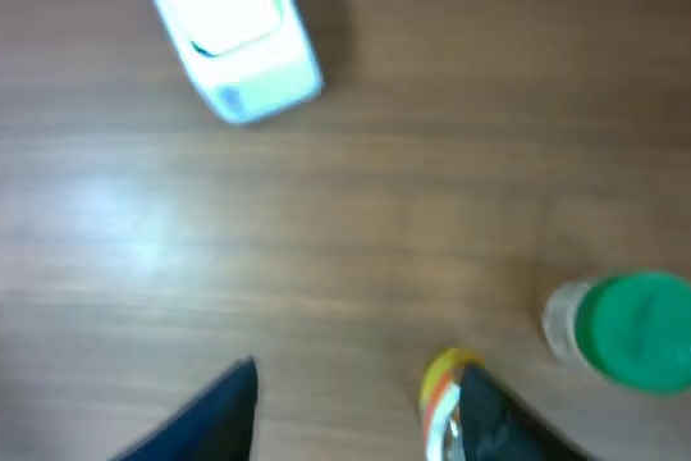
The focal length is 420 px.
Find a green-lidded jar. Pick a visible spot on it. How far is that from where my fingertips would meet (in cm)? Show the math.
Where the fingertips would meet: pixel (356, 382), depth: about 9.5 cm
Green-lidded jar: pixel (631, 322), depth: about 22.5 cm
Forward = object depth - fingertip depth = 22.5 - 9.5 = 13.0 cm
Right of the fingertips: about 15.0 cm
Down from the fingertips: about 1.6 cm
Total distance = sqrt(forward^2 + right^2 + down^2) = sqrt(13.0^2 + 15.0^2 + 1.6^2) = 19.9 cm
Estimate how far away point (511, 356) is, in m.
0.306
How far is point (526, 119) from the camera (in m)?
0.337
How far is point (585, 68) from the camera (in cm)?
34.0
